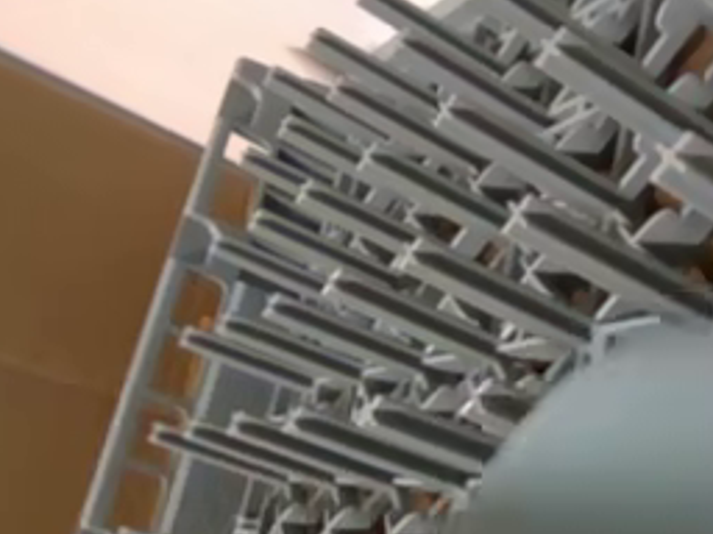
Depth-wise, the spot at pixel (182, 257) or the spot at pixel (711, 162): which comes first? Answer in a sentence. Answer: Of the spot at pixel (182, 257) and the spot at pixel (711, 162), the camera is closer to the spot at pixel (711, 162).
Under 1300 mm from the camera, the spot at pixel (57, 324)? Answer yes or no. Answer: yes
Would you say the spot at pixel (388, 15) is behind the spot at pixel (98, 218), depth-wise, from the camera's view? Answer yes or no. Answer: no
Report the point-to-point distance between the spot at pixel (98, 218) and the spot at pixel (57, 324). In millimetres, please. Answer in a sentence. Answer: The vector from the spot at pixel (98, 218) to the spot at pixel (57, 324) has a length of 90 mm.
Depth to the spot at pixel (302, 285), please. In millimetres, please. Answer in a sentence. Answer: The camera is separated from the spot at pixel (302, 285) by 530 mm.
